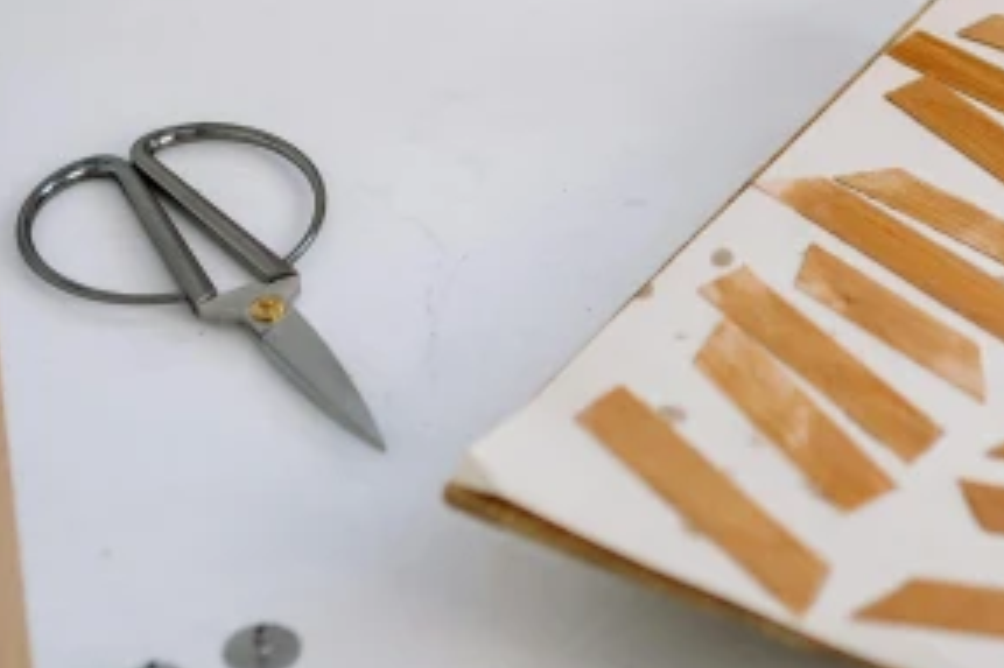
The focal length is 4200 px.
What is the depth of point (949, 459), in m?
1.37
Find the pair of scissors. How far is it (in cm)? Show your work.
Location: (187, 271)
Edge pixels: (85, 155), (383, 435)
Span in the image = sqrt((383 - 85)^2 + (435 - 155)^2) = 409 px
Real span ≈ 14.5 cm
Depth = focal length * real span / span in the image = 4200 * 14.5 / 409 = 148.9 cm
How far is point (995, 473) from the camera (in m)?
1.37
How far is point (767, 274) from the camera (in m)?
1.44
